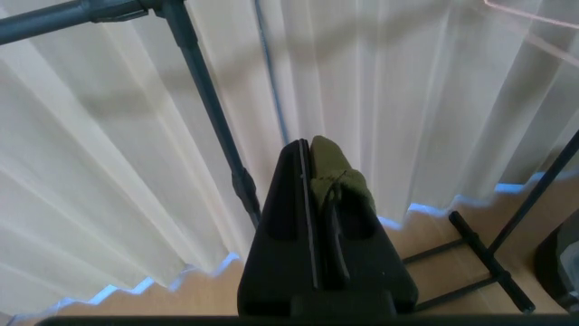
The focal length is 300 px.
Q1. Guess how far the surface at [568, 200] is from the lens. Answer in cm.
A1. 119.2

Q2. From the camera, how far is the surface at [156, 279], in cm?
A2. 114.1

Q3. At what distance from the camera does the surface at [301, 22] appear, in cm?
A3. 58.2

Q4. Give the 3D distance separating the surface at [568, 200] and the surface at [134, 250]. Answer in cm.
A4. 170.1

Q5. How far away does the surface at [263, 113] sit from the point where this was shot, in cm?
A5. 69.2

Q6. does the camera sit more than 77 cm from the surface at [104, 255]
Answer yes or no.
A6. yes

